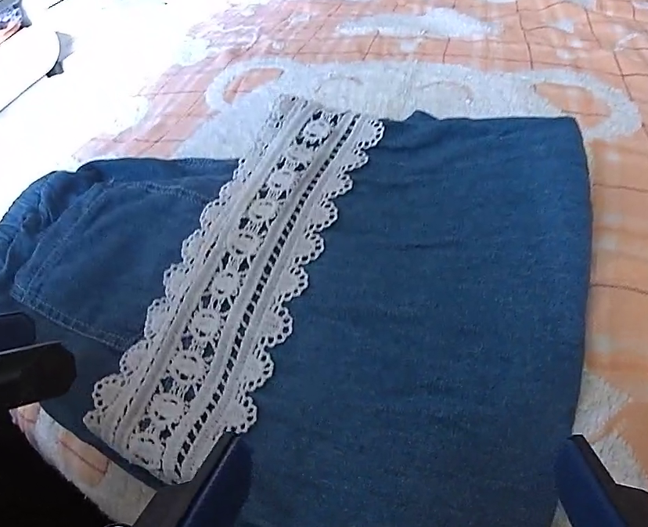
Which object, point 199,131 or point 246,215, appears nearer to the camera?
point 246,215

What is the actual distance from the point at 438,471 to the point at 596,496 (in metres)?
0.073

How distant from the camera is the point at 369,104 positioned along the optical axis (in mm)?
347

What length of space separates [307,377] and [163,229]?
134 millimetres

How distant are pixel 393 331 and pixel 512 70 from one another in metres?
0.273

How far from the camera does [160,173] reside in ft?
0.952

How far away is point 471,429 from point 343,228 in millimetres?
104

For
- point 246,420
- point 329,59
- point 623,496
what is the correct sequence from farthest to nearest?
point 329,59, point 246,420, point 623,496

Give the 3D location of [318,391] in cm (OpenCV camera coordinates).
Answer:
(-0.2, 4.6, 17.0)

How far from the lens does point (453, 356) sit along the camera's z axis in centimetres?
16.9

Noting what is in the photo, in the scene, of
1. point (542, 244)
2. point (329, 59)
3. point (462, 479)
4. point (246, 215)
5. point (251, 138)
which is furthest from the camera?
point (329, 59)

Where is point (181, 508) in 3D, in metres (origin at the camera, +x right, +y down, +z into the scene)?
(-0.029, 0.046, 0.081)

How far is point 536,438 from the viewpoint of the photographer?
0.139 metres

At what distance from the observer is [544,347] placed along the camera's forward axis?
0.525 ft

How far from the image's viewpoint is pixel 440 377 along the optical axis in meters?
0.165

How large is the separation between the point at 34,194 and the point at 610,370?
34.6 cm

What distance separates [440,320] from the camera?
0.180 m

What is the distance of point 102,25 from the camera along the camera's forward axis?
140.9 centimetres

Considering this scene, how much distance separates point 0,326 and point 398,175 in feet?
0.668

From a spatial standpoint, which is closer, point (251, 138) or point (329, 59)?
point (251, 138)

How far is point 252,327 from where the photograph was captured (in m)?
0.189

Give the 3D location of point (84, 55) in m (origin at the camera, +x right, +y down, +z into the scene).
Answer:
(-0.838, -0.717, 1.390)

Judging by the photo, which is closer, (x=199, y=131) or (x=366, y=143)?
(x=366, y=143)
